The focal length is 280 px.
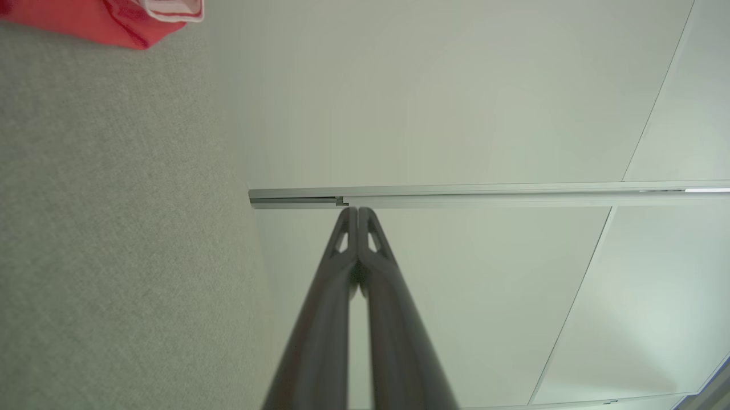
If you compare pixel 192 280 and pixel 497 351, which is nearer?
pixel 192 280

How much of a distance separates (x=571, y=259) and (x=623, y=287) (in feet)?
0.85

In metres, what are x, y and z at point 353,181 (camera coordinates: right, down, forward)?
(-0.030, -0.038, 0.728)

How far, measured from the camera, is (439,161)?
70.7cm

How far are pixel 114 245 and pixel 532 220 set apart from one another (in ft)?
2.91

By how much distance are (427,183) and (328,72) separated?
36.4 centimetres

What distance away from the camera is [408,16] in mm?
567

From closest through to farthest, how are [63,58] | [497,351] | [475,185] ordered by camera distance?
1. [63,58]
2. [475,185]
3. [497,351]

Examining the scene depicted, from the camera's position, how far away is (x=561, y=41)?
58.3 cm

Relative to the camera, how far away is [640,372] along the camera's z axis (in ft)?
3.46

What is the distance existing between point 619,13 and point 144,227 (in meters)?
0.88

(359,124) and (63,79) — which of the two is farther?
(359,124)

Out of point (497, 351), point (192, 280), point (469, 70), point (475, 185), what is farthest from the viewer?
point (497, 351)

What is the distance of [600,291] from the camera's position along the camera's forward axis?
909 millimetres

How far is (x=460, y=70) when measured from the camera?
0.61 meters

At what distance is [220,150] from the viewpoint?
315mm

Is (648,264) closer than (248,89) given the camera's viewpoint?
No

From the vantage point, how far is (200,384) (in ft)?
0.83

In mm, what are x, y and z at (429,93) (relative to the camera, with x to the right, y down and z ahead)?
(147, -235, 634)

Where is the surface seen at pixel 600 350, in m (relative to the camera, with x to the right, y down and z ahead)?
(0.925, 0.608, 1.047)

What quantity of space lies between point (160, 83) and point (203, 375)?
0.878 feet

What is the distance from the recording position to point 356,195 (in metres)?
0.75

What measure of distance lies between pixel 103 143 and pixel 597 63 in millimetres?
849
